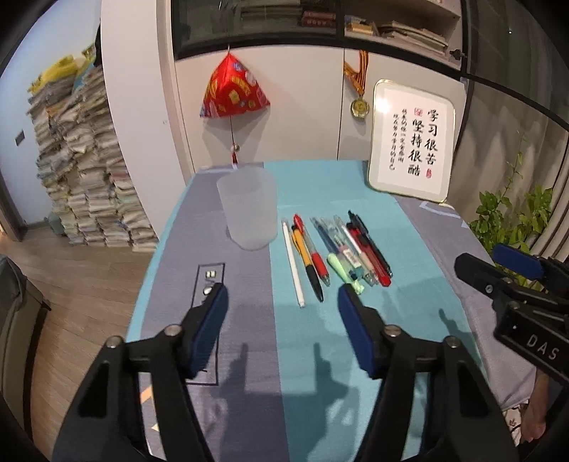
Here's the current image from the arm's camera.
Which of the black pen at (356, 220) or the red pyramid ornament could be slid left, as the camera sees it, without getting any closer to the other?
the red pyramid ornament
Making a collage where they overlap and the real depth order is kept, which of the frosted plastic cup or the red pyramid ornament goes behind?
the red pyramid ornament
A robot reported the frosted plastic cup as the less distant object compared with the red pyramid ornament. Was that report accurate?
yes
Suppose the red pyramid ornament is rotated so it points at the black pen at (356, 220). Does it then point right or left in the camera's view?
right
